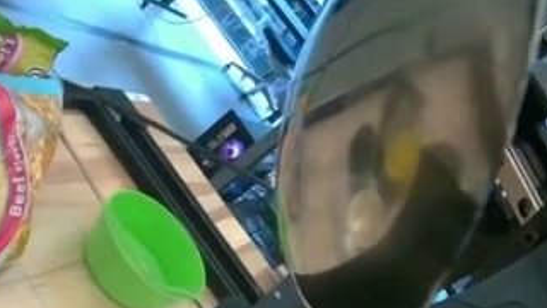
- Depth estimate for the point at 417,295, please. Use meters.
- The camera is 0.063 m from the point at 417,295.
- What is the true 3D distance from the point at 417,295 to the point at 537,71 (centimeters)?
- About 13.6 cm apart.
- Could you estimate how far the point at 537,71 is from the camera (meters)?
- 0.176 m or so.
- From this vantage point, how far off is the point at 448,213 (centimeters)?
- The camera is 6.0 cm from the point at 448,213.
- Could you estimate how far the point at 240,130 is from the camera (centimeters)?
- 253.0 cm.
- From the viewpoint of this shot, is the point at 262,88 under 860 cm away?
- Yes
